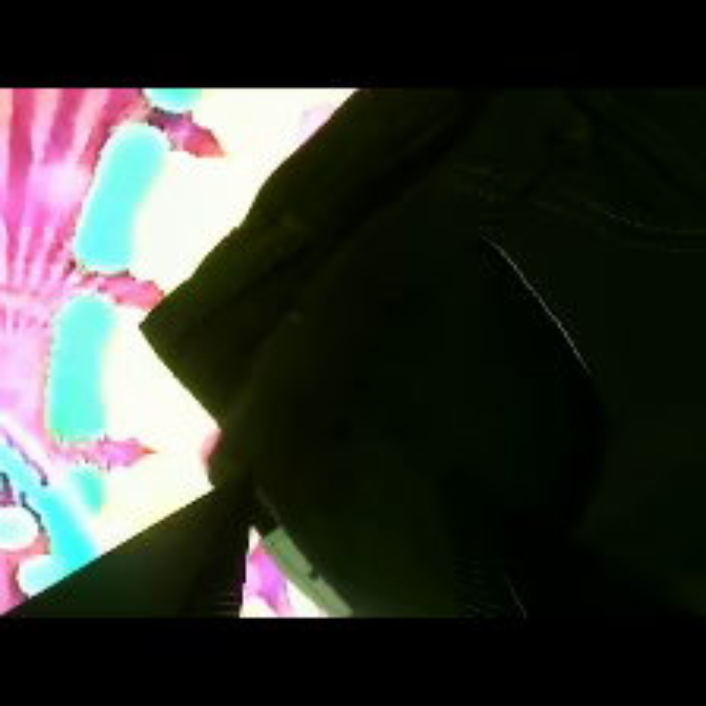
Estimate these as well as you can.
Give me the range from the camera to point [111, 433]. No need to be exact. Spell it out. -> twenty-six centimetres
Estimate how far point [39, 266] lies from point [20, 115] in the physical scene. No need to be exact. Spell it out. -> five centimetres
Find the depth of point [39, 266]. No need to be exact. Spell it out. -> twenty-five centimetres
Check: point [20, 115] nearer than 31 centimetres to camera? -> yes
